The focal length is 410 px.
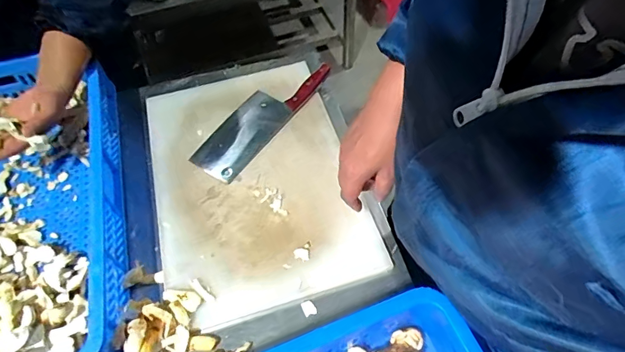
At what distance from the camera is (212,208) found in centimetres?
64.8

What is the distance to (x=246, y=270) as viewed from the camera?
585mm

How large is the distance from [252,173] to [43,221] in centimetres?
33.8

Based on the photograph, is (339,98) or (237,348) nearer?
(237,348)

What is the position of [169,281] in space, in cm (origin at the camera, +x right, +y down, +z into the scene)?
(-19.9, 14.7, 57.4)

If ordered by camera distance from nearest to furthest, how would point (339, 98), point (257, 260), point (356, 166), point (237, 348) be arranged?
point (356, 166) → point (237, 348) → point (257, 260) → point (339, 98)

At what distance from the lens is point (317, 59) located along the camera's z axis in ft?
6.114

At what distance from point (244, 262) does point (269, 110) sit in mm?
289

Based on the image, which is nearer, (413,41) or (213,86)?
(413,41)

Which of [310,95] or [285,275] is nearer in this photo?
[285,275]

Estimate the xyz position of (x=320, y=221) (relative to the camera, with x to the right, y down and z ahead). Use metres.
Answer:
(0.012, 0.068, 0.621)

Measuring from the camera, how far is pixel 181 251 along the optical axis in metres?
0.602

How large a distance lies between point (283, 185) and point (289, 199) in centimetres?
2.8

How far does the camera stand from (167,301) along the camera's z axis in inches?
22.17

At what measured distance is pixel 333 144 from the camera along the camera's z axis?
704mm

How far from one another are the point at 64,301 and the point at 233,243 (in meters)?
0.235

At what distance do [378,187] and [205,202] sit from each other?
0.946 ft

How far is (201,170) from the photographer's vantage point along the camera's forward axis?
27.02 inches

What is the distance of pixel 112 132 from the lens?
748 millimetres

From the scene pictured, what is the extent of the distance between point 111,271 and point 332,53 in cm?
150.2

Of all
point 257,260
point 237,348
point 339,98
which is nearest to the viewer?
point 237,348

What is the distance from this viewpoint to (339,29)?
5.890ft

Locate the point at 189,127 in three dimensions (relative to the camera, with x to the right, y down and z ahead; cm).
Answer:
(-21.9, -8.6, 73.1)
